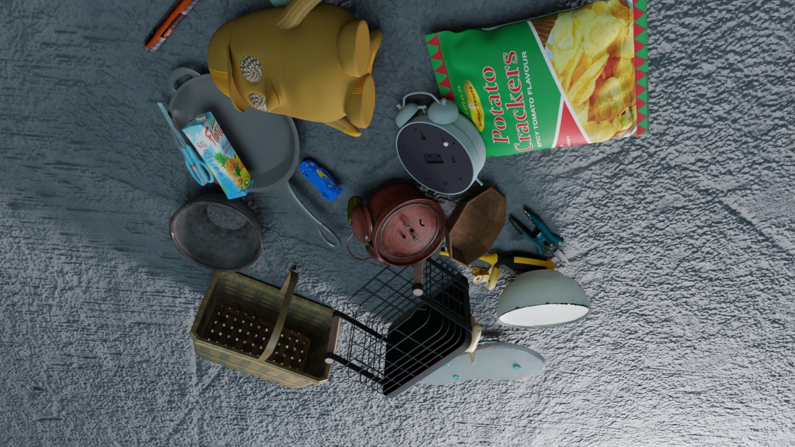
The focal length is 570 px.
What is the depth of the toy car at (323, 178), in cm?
87.4
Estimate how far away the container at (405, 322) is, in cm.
96.2
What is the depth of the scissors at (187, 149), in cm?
81.6
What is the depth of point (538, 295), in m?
0.920
